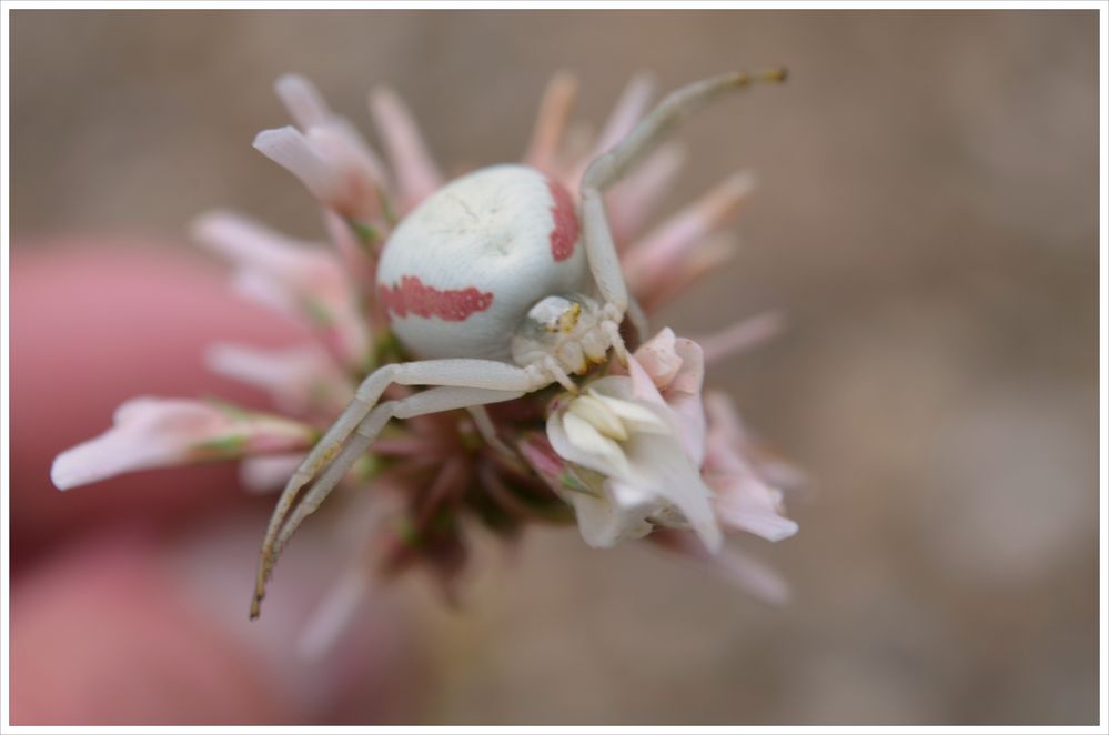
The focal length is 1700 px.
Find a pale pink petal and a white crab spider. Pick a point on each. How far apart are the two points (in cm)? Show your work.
Pale pink petal: at (174, 440), depth ~ 5.9 cm
White crab spider: at (491, 300), depth ~ 5.1 cm
Gap across the image ~ 1.2 cm
Depth gap = 5.9 - 5.1 = 0.8 cm
Straight-line distance = sqrt(gap across the image**2 + depth gap**2) = sqrt(1.2**2 + 0.8**2) = 1.4 cm
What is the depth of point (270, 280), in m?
0.065
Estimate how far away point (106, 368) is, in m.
0.085
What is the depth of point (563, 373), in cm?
5.1
